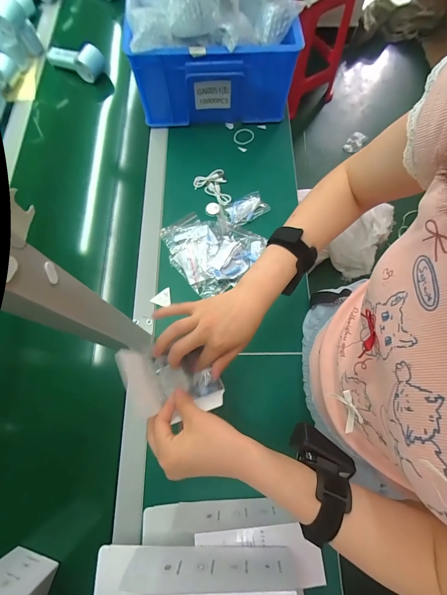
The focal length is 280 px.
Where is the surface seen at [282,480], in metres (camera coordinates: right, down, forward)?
(0.054, 0.168, 0.255)

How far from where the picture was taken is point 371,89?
187.1 cm

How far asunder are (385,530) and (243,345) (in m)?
0.213

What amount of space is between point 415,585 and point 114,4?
1.316m

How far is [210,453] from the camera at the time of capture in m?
0.258

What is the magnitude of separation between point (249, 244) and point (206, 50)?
36.5 centimetres

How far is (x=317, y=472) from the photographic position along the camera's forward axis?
0.924ft

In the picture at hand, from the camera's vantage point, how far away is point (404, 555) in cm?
23.9

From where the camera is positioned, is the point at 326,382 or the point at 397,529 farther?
the point at 326,382

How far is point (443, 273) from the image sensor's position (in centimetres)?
17.1

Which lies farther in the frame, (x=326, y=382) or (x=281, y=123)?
(x=281, y=123)

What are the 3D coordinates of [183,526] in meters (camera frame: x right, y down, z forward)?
(-0.057, 0.324, 0.392)

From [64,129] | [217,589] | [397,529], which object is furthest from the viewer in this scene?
[64,129]

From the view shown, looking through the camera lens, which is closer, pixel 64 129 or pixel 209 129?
pixel 209 129

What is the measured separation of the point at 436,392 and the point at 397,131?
0.251 meters

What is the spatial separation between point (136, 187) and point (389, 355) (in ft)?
2.606

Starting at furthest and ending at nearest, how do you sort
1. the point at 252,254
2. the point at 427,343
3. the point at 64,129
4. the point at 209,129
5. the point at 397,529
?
1. the point at 64,129
2. the point at 209,129
3. the point at 252,254
4. the point at 397,529
5. the point at 427,343

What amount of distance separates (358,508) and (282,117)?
0.763 m

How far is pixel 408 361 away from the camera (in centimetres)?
18.6

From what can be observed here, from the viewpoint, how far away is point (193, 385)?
0.354 meters

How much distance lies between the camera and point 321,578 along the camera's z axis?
35.4 cm

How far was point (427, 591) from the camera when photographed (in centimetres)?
22.5

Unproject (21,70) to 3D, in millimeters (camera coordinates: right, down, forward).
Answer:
(-504, -567, 692)
